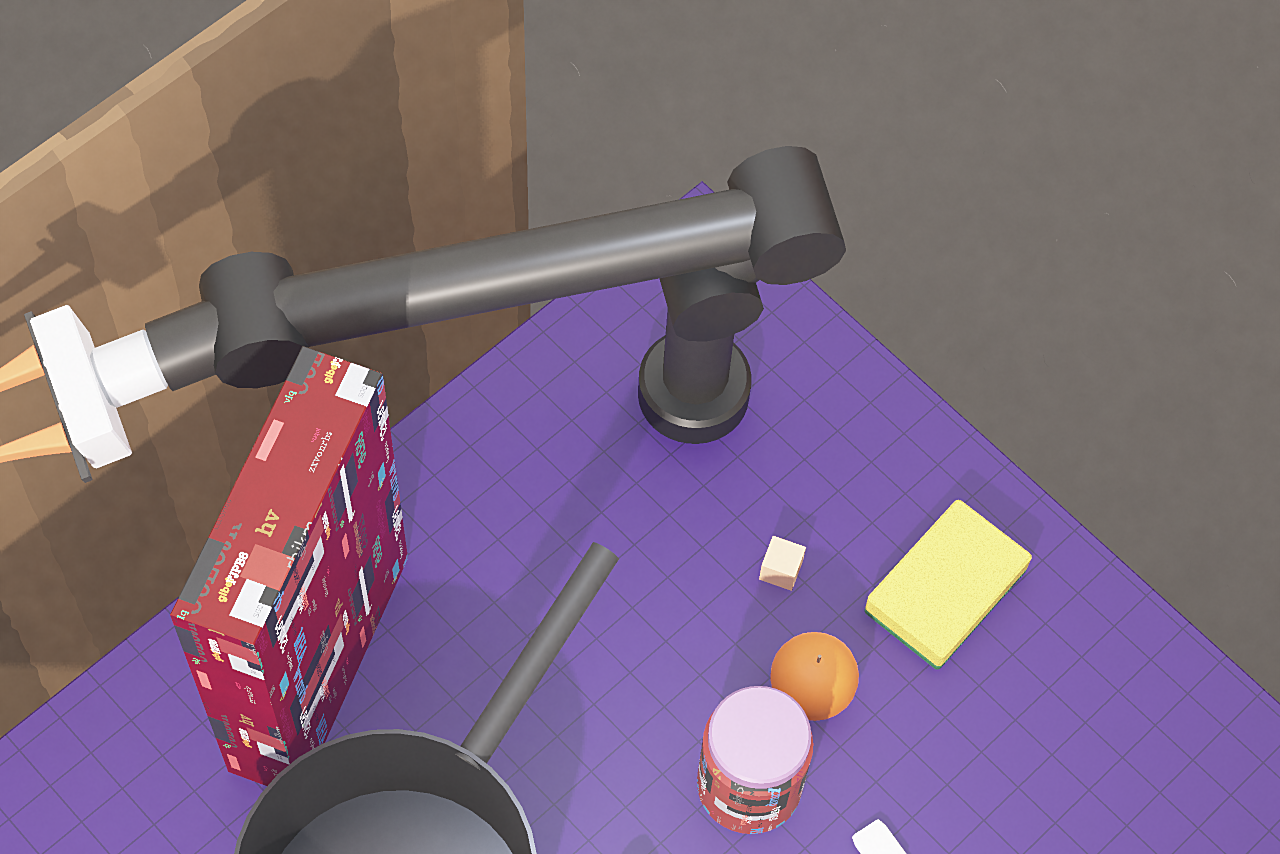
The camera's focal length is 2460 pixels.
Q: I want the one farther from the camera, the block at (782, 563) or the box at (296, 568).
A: block
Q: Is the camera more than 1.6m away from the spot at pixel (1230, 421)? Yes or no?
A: Yes
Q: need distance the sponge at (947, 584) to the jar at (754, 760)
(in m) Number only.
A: 0.24
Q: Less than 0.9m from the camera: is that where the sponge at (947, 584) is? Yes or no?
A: No
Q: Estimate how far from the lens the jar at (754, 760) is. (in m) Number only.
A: 1.65
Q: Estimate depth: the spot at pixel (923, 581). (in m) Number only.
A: 1.81
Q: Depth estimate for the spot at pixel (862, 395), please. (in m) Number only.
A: 1.91
